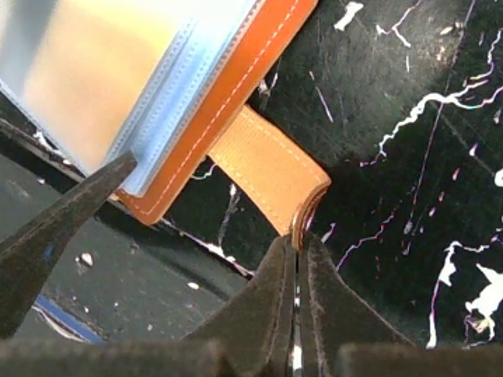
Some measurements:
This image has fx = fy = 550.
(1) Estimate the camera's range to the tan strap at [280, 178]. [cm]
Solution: About 15.6 cm
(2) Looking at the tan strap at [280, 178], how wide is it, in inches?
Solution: About 0.8 in
